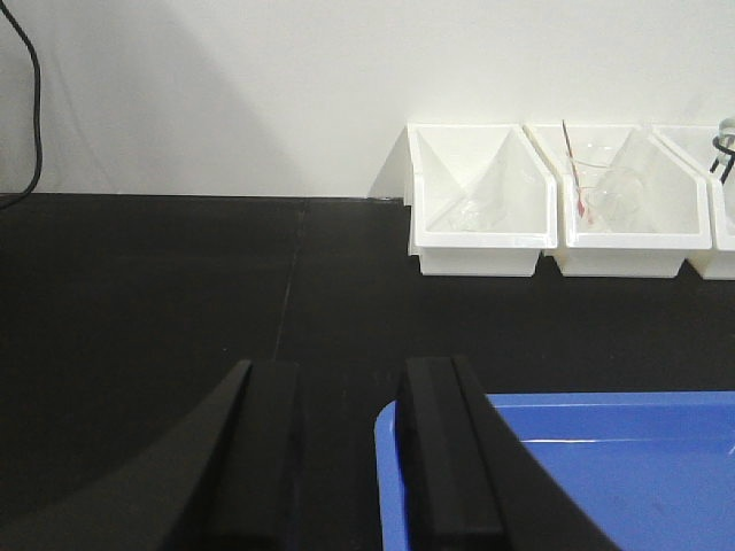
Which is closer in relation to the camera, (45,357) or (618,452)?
(618,452)

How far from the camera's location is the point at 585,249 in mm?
649

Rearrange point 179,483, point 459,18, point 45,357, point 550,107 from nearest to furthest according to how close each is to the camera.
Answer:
1. point 179,483
2. point 45,357
3. point 459,18
4. point 550,107

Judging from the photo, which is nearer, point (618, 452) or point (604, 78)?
point (618, 452)

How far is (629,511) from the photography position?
0.408 meters

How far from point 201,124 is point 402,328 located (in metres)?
0.408

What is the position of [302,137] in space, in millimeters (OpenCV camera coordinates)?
(-71, -159, 786)

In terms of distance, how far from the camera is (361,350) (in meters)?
0.556

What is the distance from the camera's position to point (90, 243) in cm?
72.2

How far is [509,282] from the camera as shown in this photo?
0.650 m

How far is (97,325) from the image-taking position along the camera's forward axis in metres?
0.585

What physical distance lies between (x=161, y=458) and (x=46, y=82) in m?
0.799

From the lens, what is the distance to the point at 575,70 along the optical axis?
2.434 ft

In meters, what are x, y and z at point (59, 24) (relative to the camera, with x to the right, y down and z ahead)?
(-0.361, -0.280, 0.702)

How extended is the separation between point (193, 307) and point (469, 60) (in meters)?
0.460

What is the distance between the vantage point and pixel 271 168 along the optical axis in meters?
0.812

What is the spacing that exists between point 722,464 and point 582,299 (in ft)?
0.716

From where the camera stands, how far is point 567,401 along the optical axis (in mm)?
452

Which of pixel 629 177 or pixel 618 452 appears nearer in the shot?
pixel 618 452

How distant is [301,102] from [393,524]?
0.550 meters

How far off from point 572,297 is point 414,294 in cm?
17.2

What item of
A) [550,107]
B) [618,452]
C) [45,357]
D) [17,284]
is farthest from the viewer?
[550,107]

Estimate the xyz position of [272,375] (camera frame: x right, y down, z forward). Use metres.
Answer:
(-0.015, 0.023, 0.106)
